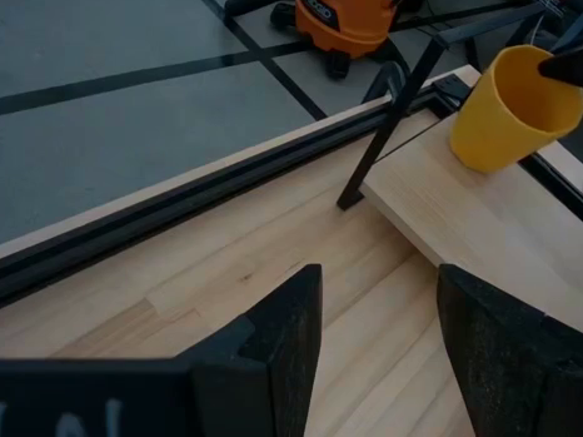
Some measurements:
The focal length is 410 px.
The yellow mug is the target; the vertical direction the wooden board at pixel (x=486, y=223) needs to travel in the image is up.
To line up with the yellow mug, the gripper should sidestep right.
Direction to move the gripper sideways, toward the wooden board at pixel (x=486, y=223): right.
